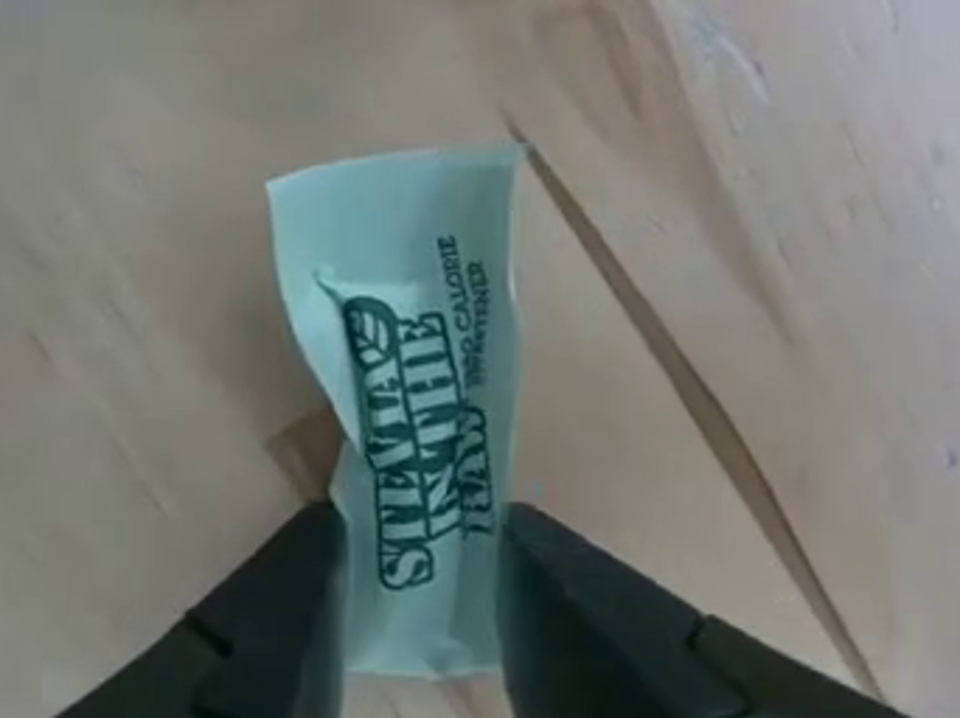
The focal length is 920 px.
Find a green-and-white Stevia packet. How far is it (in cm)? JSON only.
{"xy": [408, 416], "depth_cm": 9.5}
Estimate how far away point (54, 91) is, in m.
0.097
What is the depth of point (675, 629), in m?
0.073
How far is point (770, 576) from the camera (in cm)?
10.5
